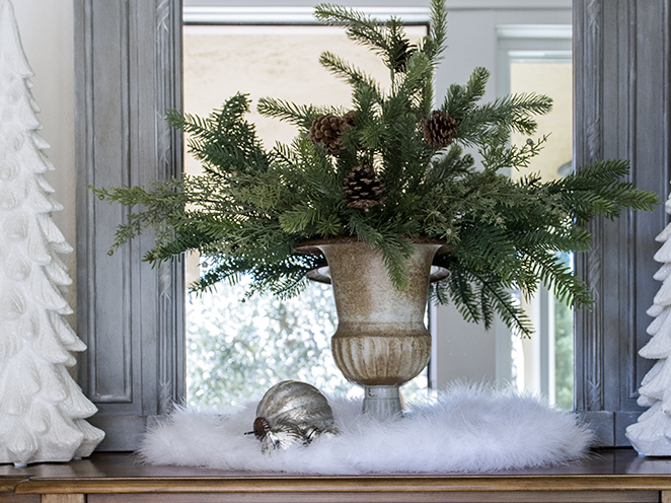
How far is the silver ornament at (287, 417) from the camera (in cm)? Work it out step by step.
Edge pixels: (247, 431), (328, 401)
Physical size ≈ 13.0 cm
Size in the image = sqrt((328 - 247)^2 + (431 - 401)^2) = 86 px
Focal length ≈ 1140 px
Distance from the camera = focal length * physical size / size in the image = 1140 * 13.0 / 86 = 172.3 cm
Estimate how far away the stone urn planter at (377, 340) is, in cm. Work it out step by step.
Edge pixels: (370, 244), (371, 418)
Physical size ≈ 26.9 cm
Size in the image = sqrt((371 - 370)^2 + (418 - 244)^2) = 174 px
Distance from the camera = focal length * physical size / size in the image = 1140 * 26.9 / 174 = 176.2 cm
